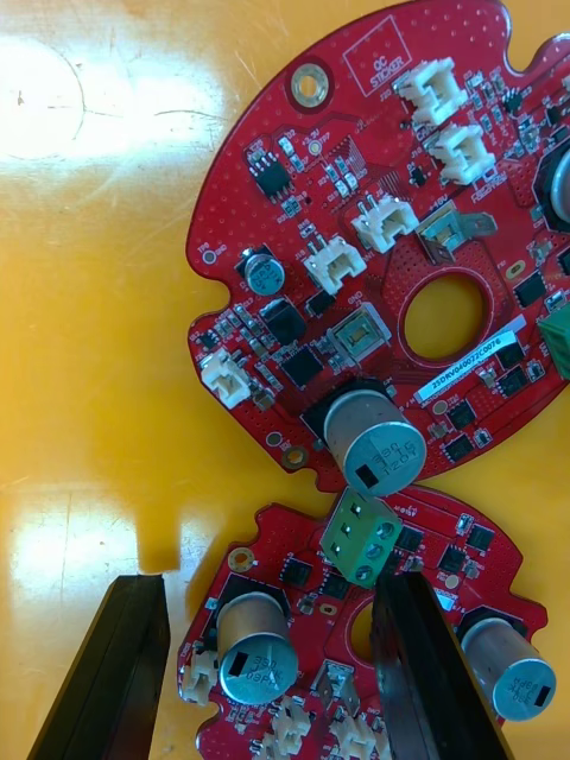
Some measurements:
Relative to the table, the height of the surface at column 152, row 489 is 0.00 metres.
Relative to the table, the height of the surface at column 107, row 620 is 0.02 metres.
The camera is 0.10 metres above the table.
